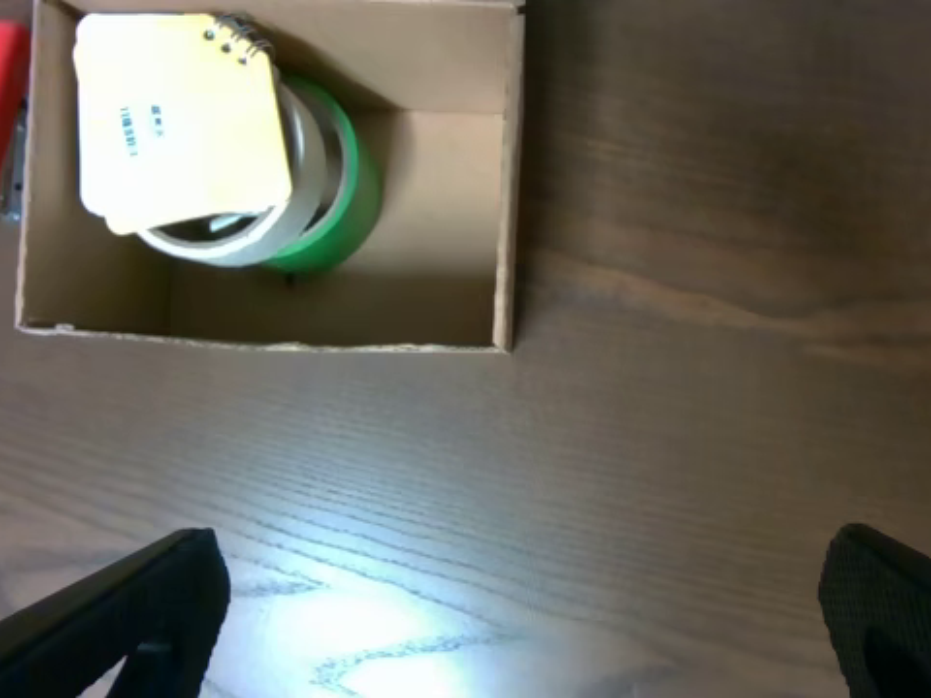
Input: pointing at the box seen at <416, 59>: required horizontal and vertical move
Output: left by 1.9 inches / up by 2.8 inches
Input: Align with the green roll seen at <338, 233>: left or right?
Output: left
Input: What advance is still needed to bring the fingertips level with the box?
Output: 9.5 inches
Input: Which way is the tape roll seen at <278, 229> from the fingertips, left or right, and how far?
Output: left by 4.1 inches
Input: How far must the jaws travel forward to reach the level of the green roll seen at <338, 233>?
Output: 8.8 inches
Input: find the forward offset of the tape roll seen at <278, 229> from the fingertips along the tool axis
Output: 7.5 inches
